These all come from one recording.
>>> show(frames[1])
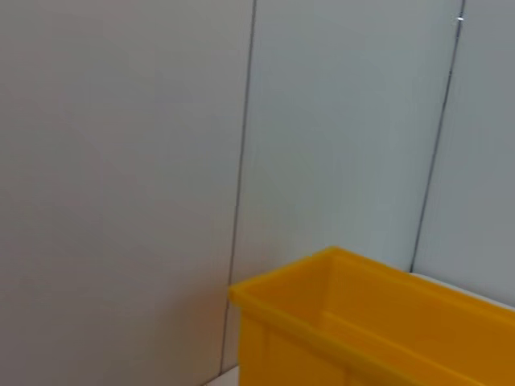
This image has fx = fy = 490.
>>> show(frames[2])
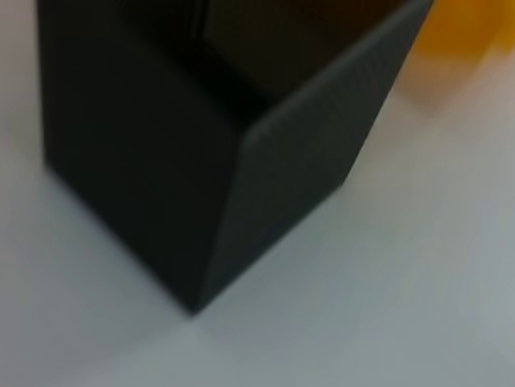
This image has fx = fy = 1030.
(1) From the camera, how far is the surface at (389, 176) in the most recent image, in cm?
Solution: 34.2 cm
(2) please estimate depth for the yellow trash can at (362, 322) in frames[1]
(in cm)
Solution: 41.5 cm
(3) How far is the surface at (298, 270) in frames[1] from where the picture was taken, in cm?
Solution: 38.8 cm
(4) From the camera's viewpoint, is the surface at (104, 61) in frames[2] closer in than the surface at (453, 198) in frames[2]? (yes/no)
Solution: Yes
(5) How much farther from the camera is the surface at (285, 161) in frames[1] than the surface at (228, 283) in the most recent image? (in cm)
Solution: 11.6 cm
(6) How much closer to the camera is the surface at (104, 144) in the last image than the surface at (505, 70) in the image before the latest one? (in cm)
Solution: 34.6 cm
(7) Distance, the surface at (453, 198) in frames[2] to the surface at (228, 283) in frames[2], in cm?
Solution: 8.3 cm
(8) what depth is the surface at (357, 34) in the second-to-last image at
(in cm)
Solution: 46.2 cm
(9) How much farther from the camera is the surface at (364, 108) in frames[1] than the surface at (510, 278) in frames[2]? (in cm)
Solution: 17.5 cm
